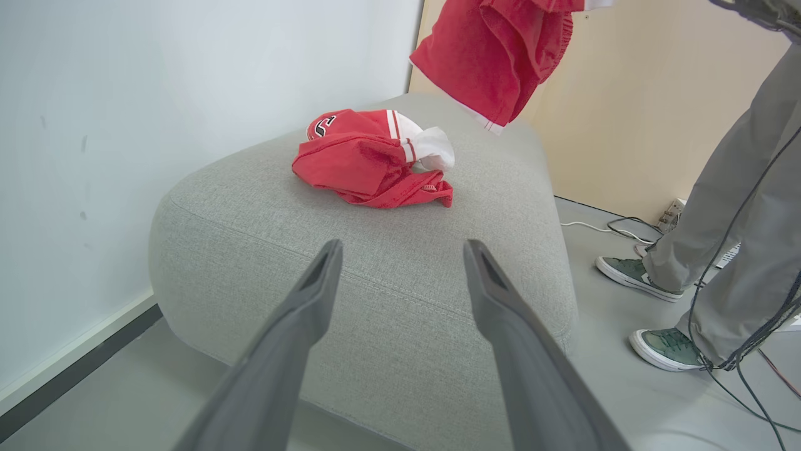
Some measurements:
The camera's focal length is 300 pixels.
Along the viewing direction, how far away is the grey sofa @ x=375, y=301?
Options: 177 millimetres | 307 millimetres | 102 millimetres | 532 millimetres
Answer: 307 millimetres
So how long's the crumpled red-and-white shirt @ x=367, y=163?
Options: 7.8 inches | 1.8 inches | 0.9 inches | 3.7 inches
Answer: 7.8 inches
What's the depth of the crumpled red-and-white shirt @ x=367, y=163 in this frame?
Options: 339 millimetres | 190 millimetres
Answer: 339 millimetres
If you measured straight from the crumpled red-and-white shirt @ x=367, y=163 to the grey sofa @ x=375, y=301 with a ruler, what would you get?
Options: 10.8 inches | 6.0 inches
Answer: 6.0 inches
